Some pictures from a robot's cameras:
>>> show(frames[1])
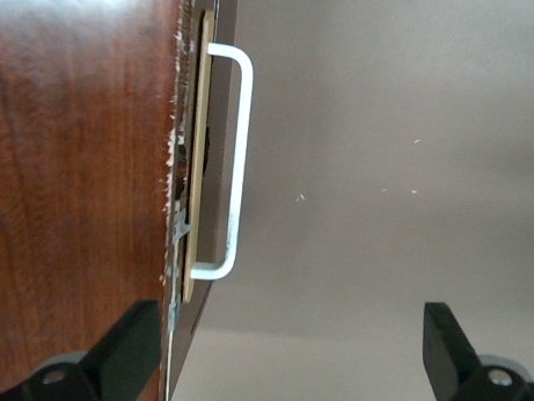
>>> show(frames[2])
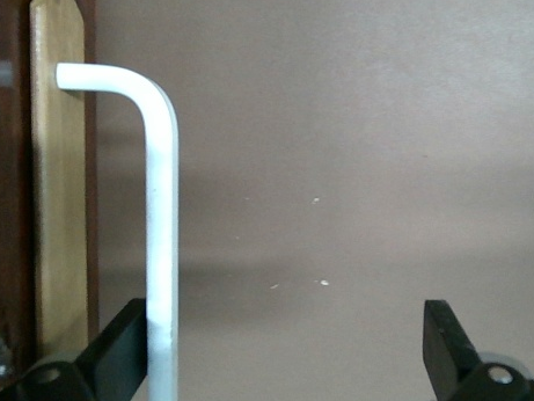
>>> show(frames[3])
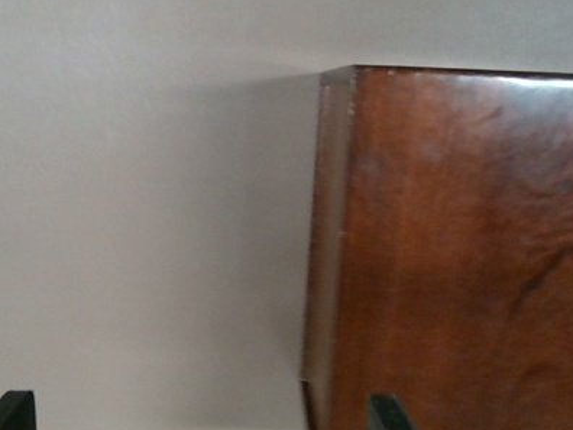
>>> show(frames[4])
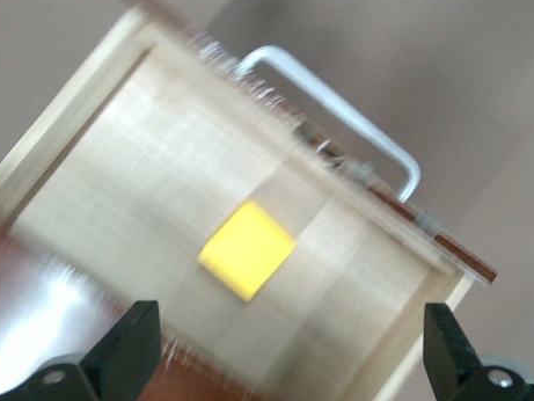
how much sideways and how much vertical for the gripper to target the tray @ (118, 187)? Left 13.6 centimetres / up 2.6 centimetres.
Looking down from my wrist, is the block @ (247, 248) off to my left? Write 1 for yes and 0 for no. 1
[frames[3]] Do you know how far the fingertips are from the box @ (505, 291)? ~30.2 centimetres.
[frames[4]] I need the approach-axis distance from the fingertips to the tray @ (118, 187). ~16.4 centimetres.
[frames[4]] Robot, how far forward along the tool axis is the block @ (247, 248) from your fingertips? ~15.7 centimetres.
